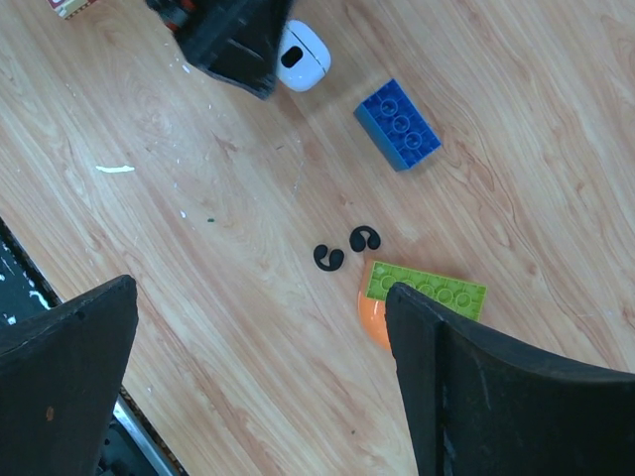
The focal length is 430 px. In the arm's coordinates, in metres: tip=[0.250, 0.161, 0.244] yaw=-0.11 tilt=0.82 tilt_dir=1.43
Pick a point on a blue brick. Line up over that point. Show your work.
Blue brick: pixel (397, 128)
Where the gripper would land: (264, 241)
Gap right in the picture ≈ 0.107 m
Gap up in the picture ≈ 0.092 m
Picture right, in the arm's axes = (cos(yaw), sin(yaw)) = (cos(-0.11), sin(-0.11)) = (0.994, -0.110)
Picture up, in the arm's axes = (-sin(yaw), cos(yaw)) = (0.110, 0.994)
Move = gap right * picture right + gap up * picture up = 0.107 * (0.994, -0.110) + 0.092 * (0.110, 0.994) = (0.116, 0.080) m
Goal = tip + move = (0.250, 0.161) + (0.116, 0.080) = (0.366, 0.241) m
Distance to move = sqrt(0.116^2 + 0.080^2) = 0.141 m
Already lined up (within 0.02 m)? 0.141 >= 0.02, so no
